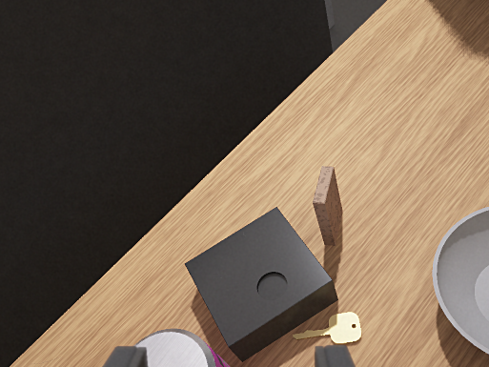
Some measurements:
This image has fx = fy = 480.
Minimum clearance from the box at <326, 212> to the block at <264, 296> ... 2.1 centimeters
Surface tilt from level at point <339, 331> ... 0 deg
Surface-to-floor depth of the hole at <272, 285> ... 0.4 centimeters
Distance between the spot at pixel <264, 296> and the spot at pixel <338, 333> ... 7.1 centimeters
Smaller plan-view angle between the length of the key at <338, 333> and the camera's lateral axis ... 3 deg
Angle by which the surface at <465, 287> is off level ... 36 deg
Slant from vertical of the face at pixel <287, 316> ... 1 deg
